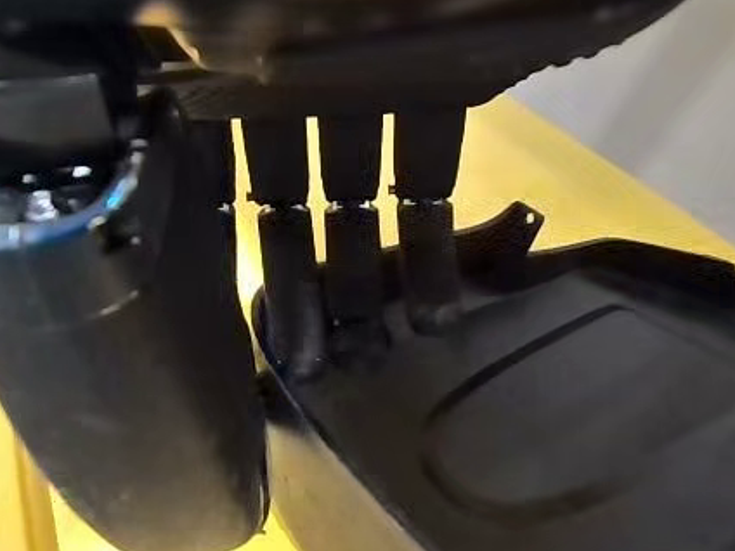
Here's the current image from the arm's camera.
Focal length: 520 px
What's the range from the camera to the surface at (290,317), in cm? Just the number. 12.6
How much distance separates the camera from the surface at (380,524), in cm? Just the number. 8.9
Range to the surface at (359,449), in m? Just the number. 0.124
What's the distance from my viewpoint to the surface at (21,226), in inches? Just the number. 1.8
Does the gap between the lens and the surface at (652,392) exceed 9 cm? yes
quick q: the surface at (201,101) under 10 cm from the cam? yes
